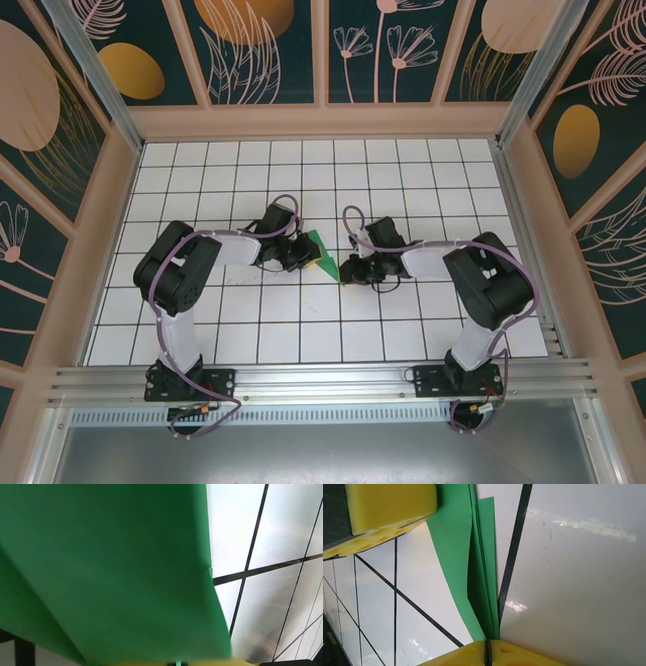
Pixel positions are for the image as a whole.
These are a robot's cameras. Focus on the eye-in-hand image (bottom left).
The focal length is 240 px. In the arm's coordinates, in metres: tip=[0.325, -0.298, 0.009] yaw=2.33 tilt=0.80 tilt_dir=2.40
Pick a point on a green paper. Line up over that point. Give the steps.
Green paper: pixel (103, 540)
Spot straight below the gripper: (172, 648)
Offset right in the picture ≈ -0.025 m
Offset up in the picture ≈ 0.051 m
Picture right, in the arm's axes = (cos(yaw), sin(yaw)) = (cos(2.33), sin(2.33)) = (-0.688, 0.725)
Picture up, in the arm's axes = (-sin(yaw), cos(yaw)) = (-0.725, -0.688)
Move = offset right · picture right + offset up · picture up = -0.025 · (-0.688, 0.725) + 0.051 · (-0.725, -0.688) = (-0.020, -0.053) m
Goal = tip + move = (0.325, -0.298) + (-0.020, -0.053) = (0.305, -0.351) m
Length of the move = √((-0.020)² + (-0.053)²) = 0.057 m
Already lined up (within 0.02 m)? 0.057 ≥ 0.02, so no
